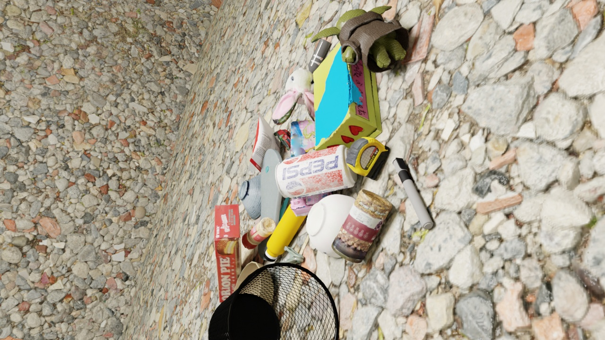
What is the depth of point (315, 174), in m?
0.756
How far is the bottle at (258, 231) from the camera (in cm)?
99.9
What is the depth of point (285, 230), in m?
0.920
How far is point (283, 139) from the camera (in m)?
1.100
